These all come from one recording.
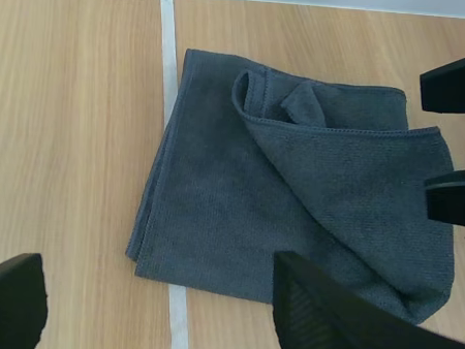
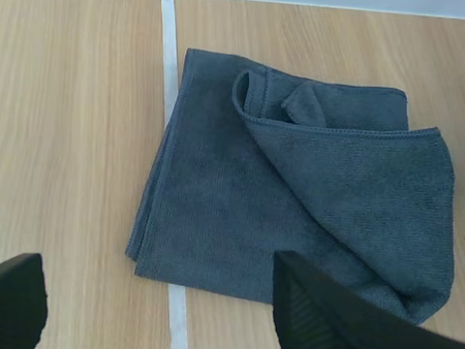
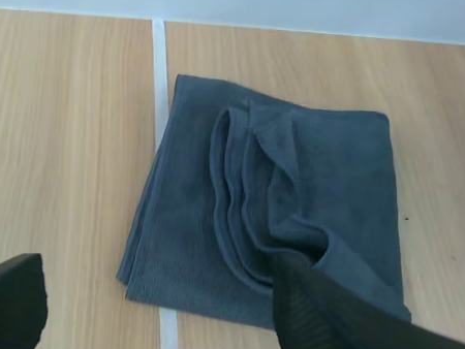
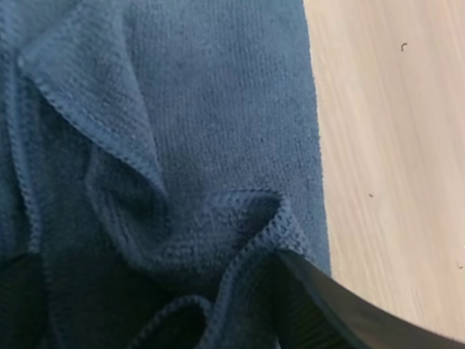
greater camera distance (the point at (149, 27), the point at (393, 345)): point at (149, 27)
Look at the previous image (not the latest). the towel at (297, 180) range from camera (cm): 33.3
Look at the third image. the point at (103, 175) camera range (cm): 30.6
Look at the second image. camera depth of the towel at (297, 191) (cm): 30.6
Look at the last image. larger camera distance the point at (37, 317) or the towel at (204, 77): towel at (204, 77)
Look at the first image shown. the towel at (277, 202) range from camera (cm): 31.3
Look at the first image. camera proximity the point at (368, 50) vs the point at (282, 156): point at (282, 156)
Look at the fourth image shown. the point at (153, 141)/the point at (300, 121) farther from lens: point at (300, 121)
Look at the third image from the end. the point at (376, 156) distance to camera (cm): 29.5
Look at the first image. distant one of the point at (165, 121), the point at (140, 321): point at (165, 121)
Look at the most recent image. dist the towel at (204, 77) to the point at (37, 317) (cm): 9.5
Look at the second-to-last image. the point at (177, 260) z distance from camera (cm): 29.0
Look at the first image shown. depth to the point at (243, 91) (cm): 31.2
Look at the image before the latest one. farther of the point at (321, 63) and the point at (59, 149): point at (321, 63)
